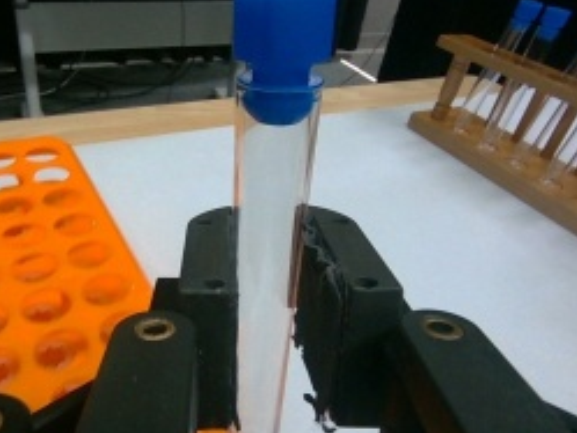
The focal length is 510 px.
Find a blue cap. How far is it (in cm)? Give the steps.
Position in the image: (283, 10)
Edges: (235, 53), (330, 53)
Apparent span = 330 - 235 = 95 px
Physical span ~ 1.2 cm
Distance = focal length * physical span / apparent span = 510 * 1.2 / 95 = 6.4 cm
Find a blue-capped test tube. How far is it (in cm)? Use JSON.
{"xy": [529, 8], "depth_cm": 36.8}
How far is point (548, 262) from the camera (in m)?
0.325
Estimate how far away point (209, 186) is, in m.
0.354
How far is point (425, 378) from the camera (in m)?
0.063
